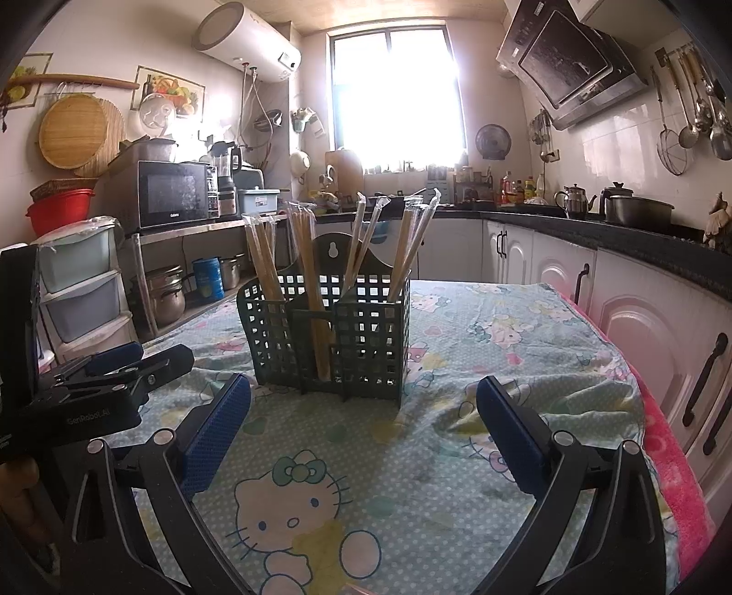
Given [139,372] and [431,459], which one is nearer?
[139,372]

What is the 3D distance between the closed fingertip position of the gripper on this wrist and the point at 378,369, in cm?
14.1

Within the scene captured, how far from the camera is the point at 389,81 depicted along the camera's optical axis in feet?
6.342

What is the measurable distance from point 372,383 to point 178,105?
1818 millimetres

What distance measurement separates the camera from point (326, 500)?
0.164 metres

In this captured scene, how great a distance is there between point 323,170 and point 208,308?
1.610 meters

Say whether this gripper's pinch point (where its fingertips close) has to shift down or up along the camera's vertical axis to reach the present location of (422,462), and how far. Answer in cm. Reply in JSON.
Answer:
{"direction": "down", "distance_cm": 9.0}

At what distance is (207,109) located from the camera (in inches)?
51.07

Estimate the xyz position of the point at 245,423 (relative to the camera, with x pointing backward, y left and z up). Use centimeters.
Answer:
(-24.2, 11.6, -12.1)

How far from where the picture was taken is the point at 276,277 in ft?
1.061

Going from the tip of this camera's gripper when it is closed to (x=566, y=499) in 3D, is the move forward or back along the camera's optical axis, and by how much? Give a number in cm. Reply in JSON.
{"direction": "back", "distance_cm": 9.1}

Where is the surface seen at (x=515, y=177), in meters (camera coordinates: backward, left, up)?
(-1.834, -1.208, 0.979)

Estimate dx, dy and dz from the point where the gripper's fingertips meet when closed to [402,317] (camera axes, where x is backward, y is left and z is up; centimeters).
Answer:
(-11.3, -3.3, 2.3)

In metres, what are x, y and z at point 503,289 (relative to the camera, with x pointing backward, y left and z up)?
(-0.601, -0.330, 0.027)

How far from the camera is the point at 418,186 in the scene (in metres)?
2.092

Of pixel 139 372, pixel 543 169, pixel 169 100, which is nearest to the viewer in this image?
pixel 139 372

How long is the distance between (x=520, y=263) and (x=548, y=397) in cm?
87.0

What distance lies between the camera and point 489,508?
0.455ft

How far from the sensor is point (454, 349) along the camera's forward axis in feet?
1.191

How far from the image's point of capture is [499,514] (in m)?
0.132

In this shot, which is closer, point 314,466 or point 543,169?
point 314,466

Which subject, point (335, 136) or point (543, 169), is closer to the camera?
point (543, 169)

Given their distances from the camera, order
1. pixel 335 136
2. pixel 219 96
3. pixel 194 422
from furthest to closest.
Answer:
pixel 335 136 → pixel 219 96 → pixel 194 422

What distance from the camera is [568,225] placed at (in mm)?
497

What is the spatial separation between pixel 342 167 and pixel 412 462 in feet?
7.483

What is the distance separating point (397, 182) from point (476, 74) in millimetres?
1265

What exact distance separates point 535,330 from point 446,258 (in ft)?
4.391
